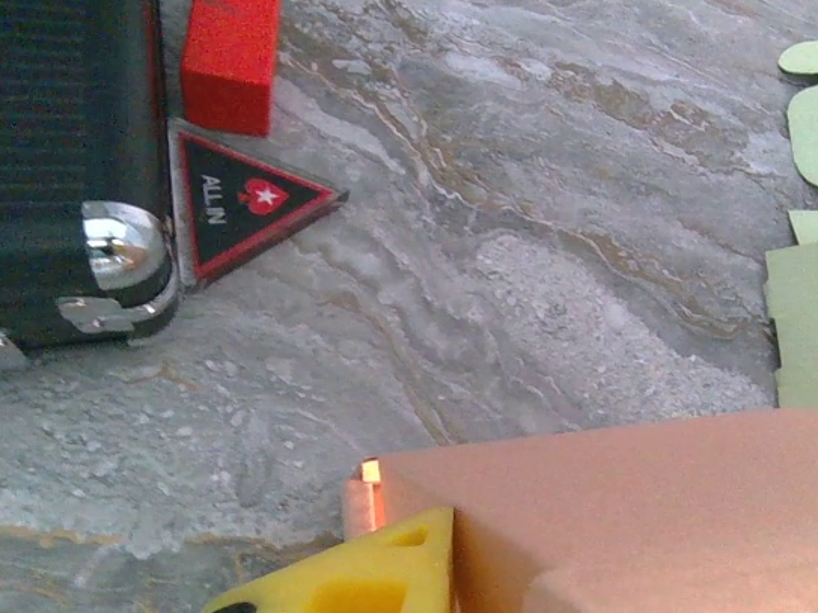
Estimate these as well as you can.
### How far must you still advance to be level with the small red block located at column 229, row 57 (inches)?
It's 6.1 in.

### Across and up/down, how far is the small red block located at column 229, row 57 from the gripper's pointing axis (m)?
It's 0.089 m left and 0.067 m up in the gripper's frame.

